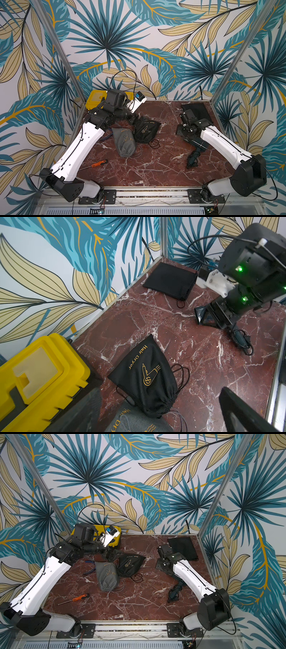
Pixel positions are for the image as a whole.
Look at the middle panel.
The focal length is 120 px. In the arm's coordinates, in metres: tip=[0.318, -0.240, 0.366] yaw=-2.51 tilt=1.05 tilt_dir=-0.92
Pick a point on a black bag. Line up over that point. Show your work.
Black bag: at (147, 377)
Going straight down, the gripper lands at: (163, 404)
Offset right in the image ≈ -0.050 m
Offset up in the image ≈ 0.067 m
Image right, in the arm's axes = (cos(yaw), sin(yaw)) = (cos(-2.51), sin(-2.51)) = (-0.807, -0.590)
Image up, in the arm's axes = (-sin(yaw), cos(yaw)) = (0.590, -0.807)
Move = offset right × image right + offset up × image up = -0.050 × (-0.807, -0.590) + 0.067 × (0.590, -0.807) = (0.080, -0.025) m
Target = tip + move = (0.318, -0.240) + (0.080, -0.025) = (0.398, -0.265) m
Distance to move = √(0.080² + (-0.025)²) = 0.084 m
Lined up before moving (within 0.02 m)? 0.084 ≥ 0.02, so no
